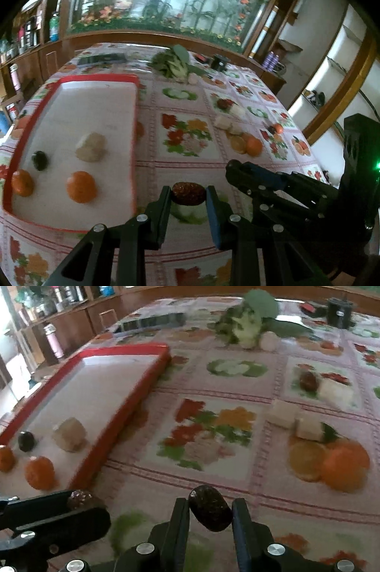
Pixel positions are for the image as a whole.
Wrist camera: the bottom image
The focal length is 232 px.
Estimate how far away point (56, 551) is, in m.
0.079
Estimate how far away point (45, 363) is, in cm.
126.4
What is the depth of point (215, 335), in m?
0.390
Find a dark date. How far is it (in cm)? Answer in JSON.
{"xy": [211, 507], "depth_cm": 11.9}
